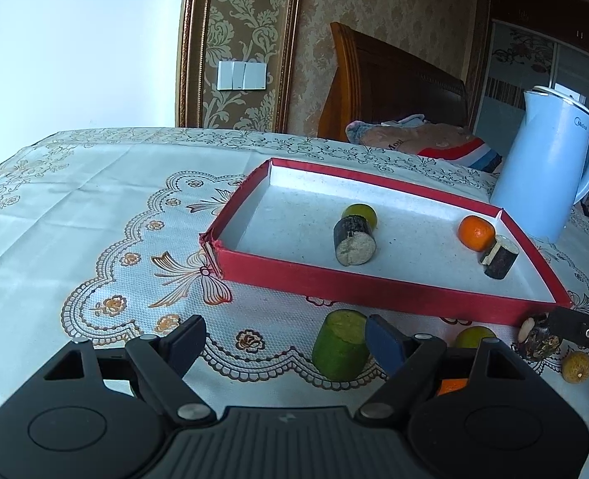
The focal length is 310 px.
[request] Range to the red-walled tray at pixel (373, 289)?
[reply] Approx. 203 mm.
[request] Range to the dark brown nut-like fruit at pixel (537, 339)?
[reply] Approx. 169 mm.
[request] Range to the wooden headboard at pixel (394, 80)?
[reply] Approx. 1304 mm.
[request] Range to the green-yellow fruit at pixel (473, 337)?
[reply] Approx. 169 mm.
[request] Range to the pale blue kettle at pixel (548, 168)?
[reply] Approx. 339 mm.
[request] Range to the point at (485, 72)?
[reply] Approx. 2559 mm.
